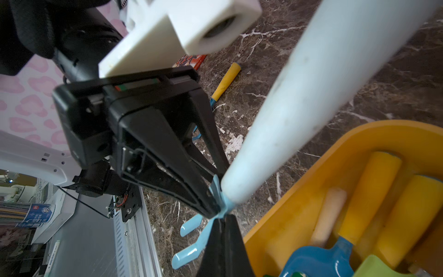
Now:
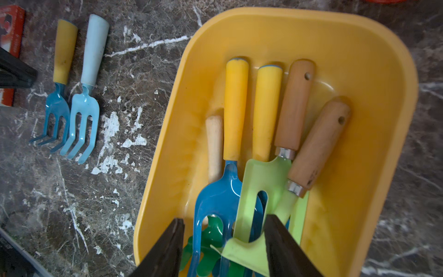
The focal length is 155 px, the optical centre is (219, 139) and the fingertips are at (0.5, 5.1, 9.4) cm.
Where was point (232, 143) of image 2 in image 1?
[356, 227]
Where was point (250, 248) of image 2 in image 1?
out of view
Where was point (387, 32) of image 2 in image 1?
out of view
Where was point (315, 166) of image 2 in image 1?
out of view
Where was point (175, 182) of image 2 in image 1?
[277, 222]
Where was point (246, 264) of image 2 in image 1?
out of view
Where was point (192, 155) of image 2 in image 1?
[299, 207]
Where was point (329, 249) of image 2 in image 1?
out of view
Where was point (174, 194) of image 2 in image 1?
[271, 230]
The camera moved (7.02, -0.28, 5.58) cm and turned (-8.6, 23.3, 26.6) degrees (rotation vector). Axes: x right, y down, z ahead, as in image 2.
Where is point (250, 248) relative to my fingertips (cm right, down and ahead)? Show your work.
Same point in image 1: out of view, so can't triangulate
Estimated depth ≈ 13.2 cm
Right of the camera ≈ 2.6 cm
Down from the camera ≈ 8.7 cm
Offset = (right, down, depth) − fingertips = (2.6, 8.7, 13.2) − (0.5, 5.1, 9.4) = (2.1, 3.6, 3.8) cm
If I closed now, would that point be between the fingertips? no
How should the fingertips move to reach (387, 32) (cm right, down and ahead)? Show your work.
Same point in image 1: out of view, so can't triangulate
Estimated depth ≈ 9.5 cm
Right of the camera ≈ 10.4 cm
Down from the camera ≈ -6.1 cm
Offset = (right, down, depth) − fingertips = (10.4, -6.1, 9.5) − (0.5, 5.1, 9.4) = (9.9, -11.2, 0.1) cm
If I closed now, would that point be between the fingertips? no
